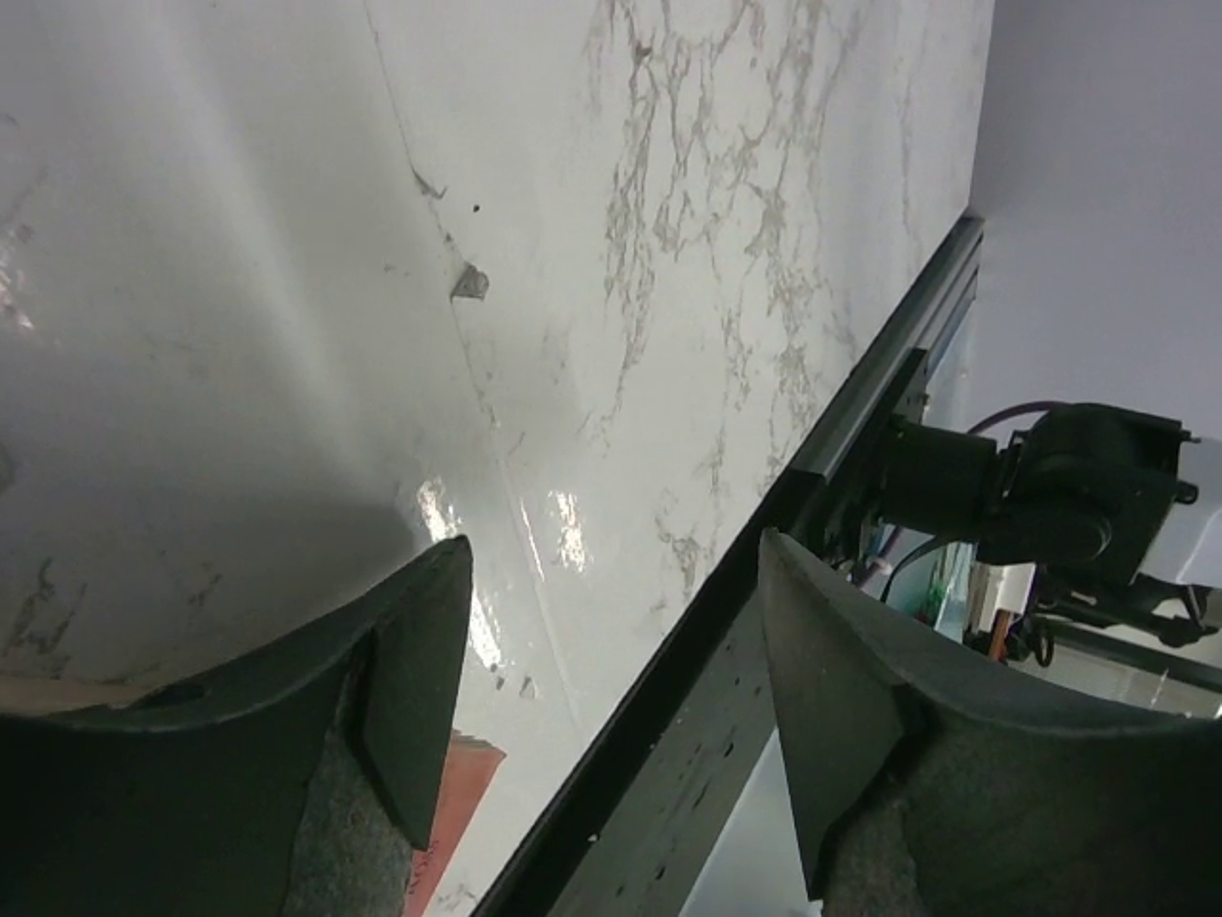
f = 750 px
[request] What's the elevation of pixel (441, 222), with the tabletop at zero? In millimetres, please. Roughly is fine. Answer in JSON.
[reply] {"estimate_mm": 0}
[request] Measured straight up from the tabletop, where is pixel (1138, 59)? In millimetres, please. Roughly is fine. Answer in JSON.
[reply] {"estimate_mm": 86}
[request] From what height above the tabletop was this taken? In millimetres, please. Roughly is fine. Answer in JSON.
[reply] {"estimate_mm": 106}
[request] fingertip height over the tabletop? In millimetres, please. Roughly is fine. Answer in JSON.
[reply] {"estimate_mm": 33}
